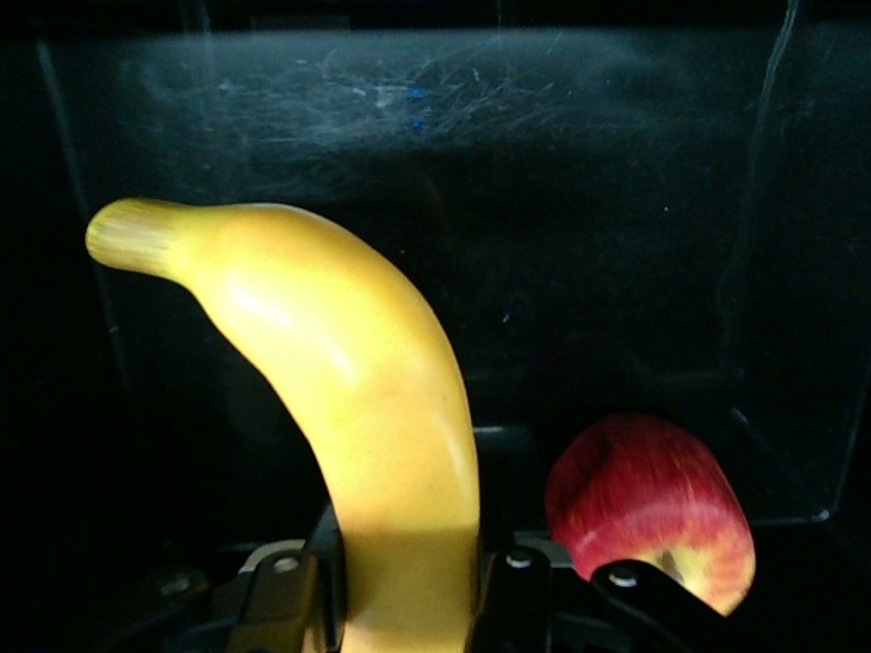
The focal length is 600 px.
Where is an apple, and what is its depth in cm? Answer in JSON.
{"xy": [635, 490], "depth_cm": 20.4}
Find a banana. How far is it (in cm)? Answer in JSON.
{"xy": [345, 337], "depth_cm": 11.6}
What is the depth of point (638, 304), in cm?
22.6
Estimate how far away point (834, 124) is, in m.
0.205
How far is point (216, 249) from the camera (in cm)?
12.2
